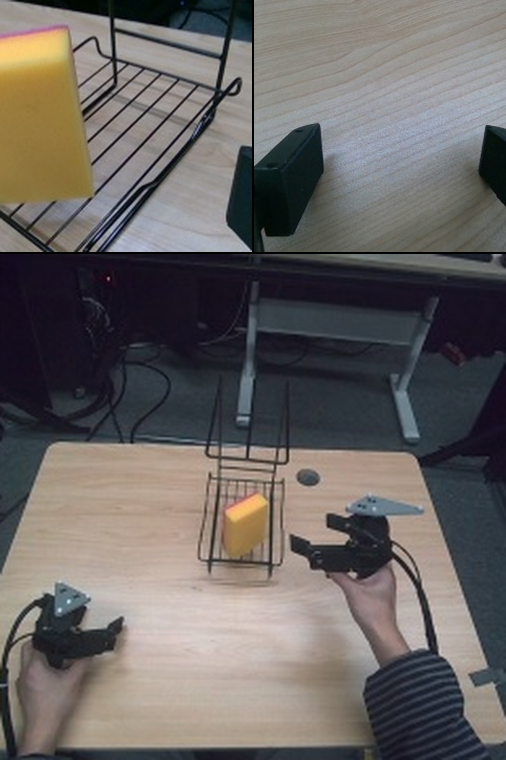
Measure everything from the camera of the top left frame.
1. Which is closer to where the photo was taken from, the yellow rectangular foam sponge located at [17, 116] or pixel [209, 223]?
the yellow rectangular foam sponge located at [17, 116]
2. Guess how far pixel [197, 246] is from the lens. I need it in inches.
about 9.6 in
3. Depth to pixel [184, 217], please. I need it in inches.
about 10.3 in
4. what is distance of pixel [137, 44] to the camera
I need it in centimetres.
about 43.9 cm
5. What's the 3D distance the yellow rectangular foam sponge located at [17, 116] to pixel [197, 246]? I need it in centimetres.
about 14.9 cm
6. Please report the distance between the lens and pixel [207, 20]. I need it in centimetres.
about 176.7 cm
